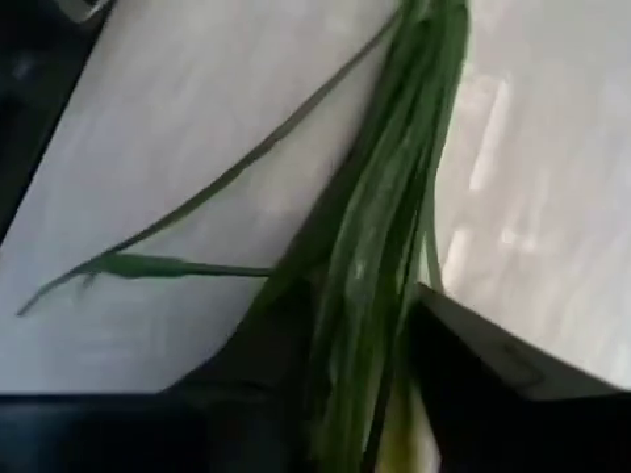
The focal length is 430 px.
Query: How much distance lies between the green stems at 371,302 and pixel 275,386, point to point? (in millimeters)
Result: ~48 mm.
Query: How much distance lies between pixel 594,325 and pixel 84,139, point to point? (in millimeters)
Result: ~138 mm.
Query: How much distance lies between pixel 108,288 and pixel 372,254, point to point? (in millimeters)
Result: ~63 mm.
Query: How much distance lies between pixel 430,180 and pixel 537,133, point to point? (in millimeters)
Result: ~32 mm.
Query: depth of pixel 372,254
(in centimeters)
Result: ~10.7 cm.
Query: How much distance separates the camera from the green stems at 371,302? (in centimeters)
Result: ~10.5 cm.
